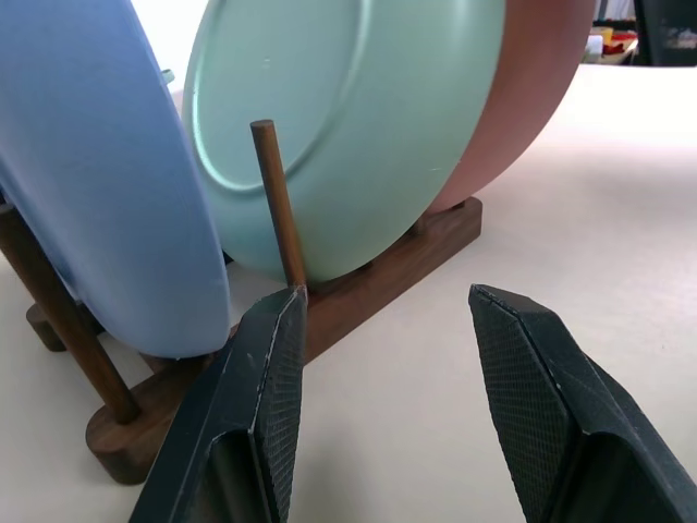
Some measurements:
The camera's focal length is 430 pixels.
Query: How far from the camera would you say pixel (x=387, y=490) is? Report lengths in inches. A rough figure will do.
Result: 5 in
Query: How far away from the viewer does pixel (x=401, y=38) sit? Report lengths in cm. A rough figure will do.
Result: 14 cm
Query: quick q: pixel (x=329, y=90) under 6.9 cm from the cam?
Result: no
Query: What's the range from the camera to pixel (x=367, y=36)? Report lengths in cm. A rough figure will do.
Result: 15 cm
